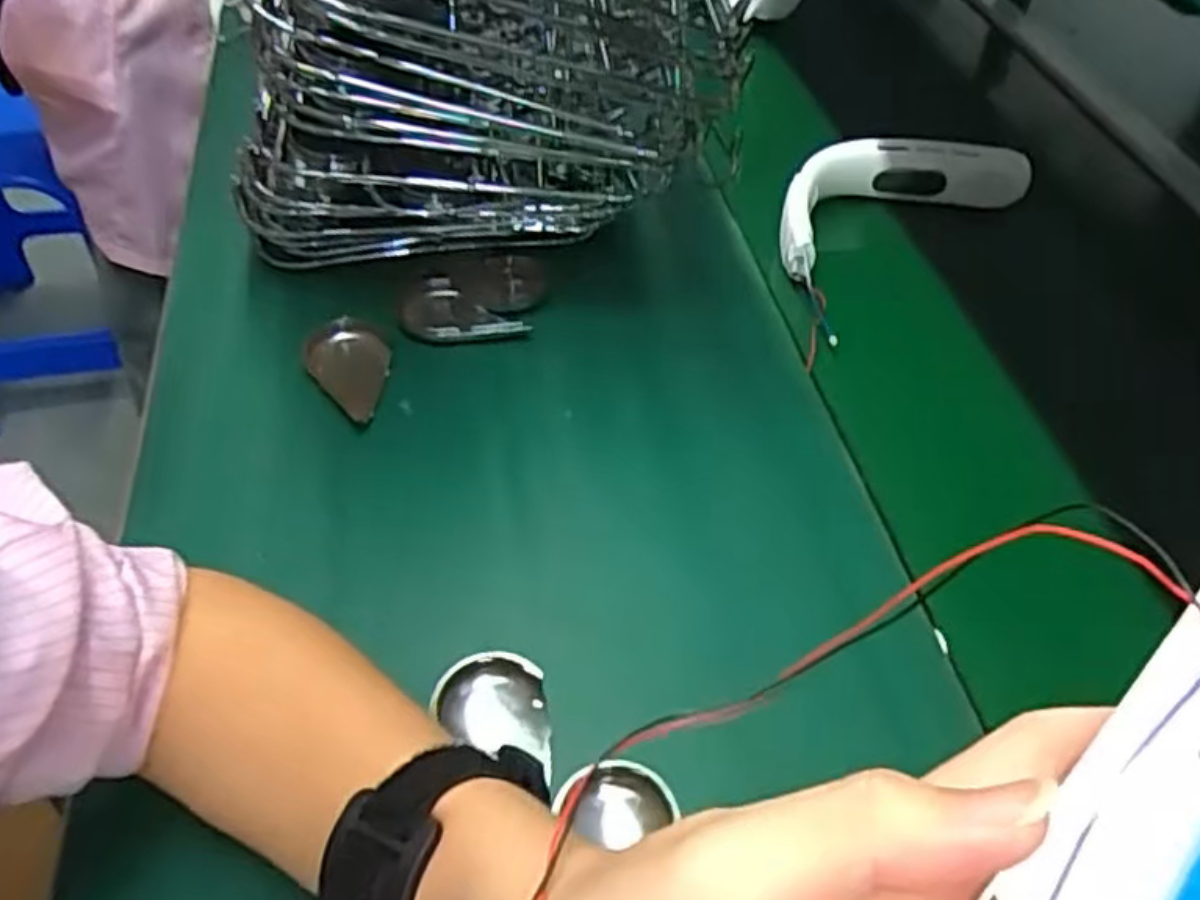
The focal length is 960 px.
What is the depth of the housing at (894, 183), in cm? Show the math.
Edges: (779, 257), (1028, 158)
Real size ≈ 20.5 cm
Apparent size = √((1028 - 779)² + (257 - 158)²) = 268 px
Depth = focal length · real size / apparent size = 960 · 20.5 / 268 = 73.4 cm
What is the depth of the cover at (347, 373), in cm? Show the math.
Edges: (314, 333), (379, 405)
Real size ≈ 5.7 cm
Apparent size = √((379 - 314)² + (405 - 333)²) = 97 px
Depth = focal length · real size / apparent size = 960 · 5.7 / 97 = 56.4 cm
